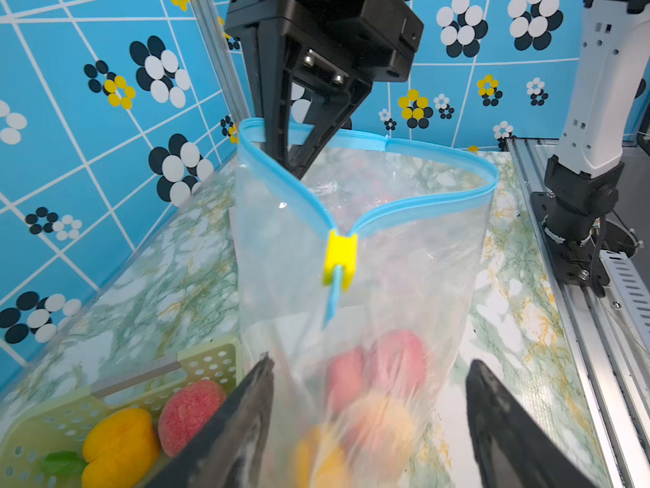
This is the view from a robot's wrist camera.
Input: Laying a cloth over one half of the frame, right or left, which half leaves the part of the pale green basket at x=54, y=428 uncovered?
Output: Right
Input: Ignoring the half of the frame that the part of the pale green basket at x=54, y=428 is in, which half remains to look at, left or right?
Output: Right
